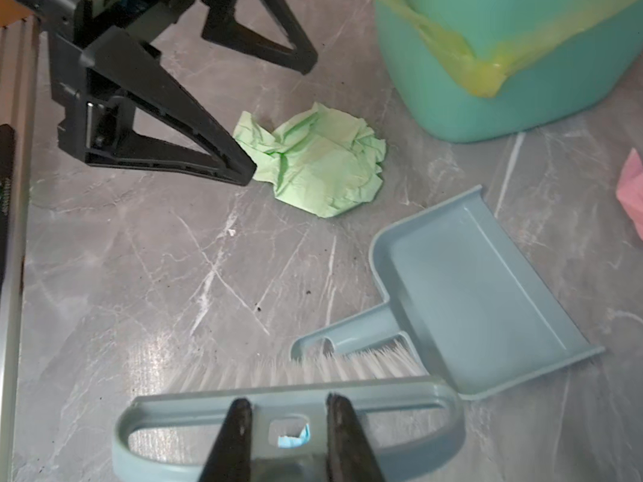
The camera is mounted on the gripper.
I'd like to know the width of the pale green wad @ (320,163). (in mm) 146 millimetres
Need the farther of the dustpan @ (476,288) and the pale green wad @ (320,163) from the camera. the pale green wad
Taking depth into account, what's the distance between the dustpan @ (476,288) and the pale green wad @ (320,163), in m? 0.153 metres
